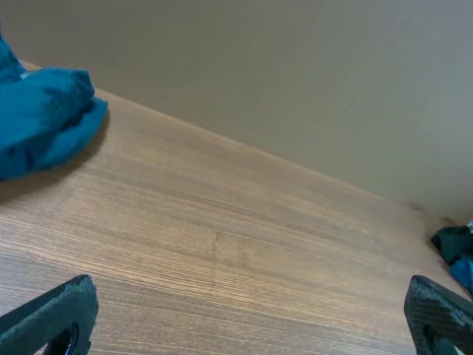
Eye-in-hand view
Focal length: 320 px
The cloth near (x=18, y=123) closer than 700 mm to the fingertips?

Yes

